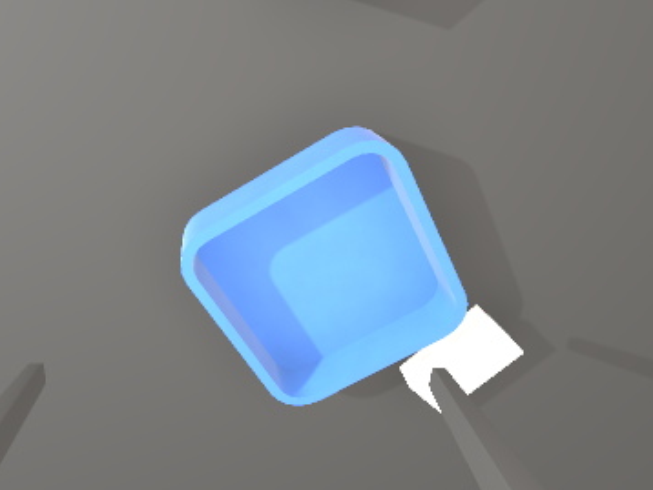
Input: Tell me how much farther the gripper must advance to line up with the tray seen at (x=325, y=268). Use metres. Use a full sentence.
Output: Counting only the direction the gripper points, the tray seen at (x=325, y=268) is ahead of the jaw tips by 0.159 metres.
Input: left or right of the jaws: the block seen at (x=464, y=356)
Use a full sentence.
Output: For alignment with the block seen at (x=464, y=356), the direction of travel is right.
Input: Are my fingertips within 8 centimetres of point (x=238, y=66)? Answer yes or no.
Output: No.
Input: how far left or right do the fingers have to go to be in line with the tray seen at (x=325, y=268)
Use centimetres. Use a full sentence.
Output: The side-to-side move that centers the gripper on the tray seen at (x=325, y=268) is 5.0 centimetres right.
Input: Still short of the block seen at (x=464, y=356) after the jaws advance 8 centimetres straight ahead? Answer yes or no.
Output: Yes.
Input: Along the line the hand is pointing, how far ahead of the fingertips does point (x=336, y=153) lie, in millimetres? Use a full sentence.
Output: Along the tool axis, point (x=336, y=153) sits beyond the tool tip by 126 millimetres.
